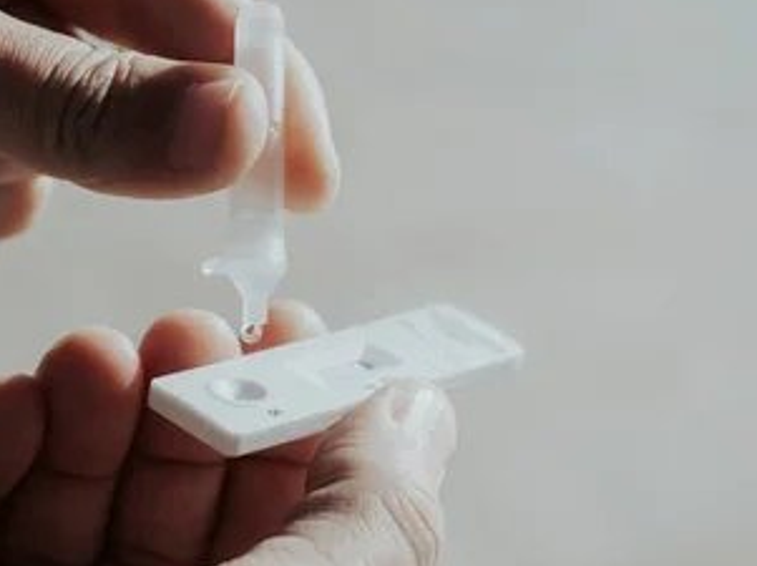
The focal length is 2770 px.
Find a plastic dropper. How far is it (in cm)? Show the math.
Location: (260, 179)
Endpoints: (252, 343), (267, 3)
Apparent size = √((267 - 252)² + (343 - 3)²) = 340 px
Physical size ≈ 5.6 cm
Distance = focal length · physical size / apparent size = 2770 · 5.6 / 340 = 45.6 cm
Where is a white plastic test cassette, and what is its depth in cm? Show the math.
Location: (328, 378)
Endpoints: (159, 413), (509, 338)
Apparent size = √((509 - 159)² + (413 - 338)²) = 358 px
Physical size ≈ 5.8 cm
Distance = focal length · physical size / apparent size = 2770 · 5.8 / 358 = 44.9 cm
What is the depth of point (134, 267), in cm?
62.1
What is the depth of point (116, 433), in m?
0.455
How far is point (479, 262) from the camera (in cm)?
63.1
